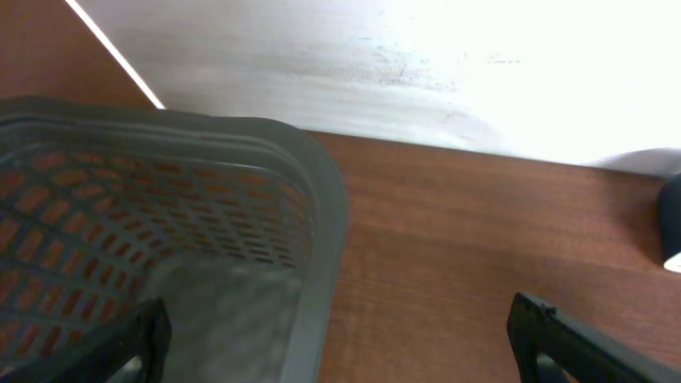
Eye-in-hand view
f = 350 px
(1) Distance of the spot at pixel (239, 231) from the lens?
Solution: The camera is 35.4 cm from the spot at pixel (239, 231).
(2) I need to know which is nearer the camera, the spot at pixel (56, 285) or the spot at pixel (237, 56).
Solution: The spot at pixel (56, 285).
(3) Tell me the distance from the viewpoint to the spot at pixel (92, 90).
Solution: 49.2 cm from the camera.
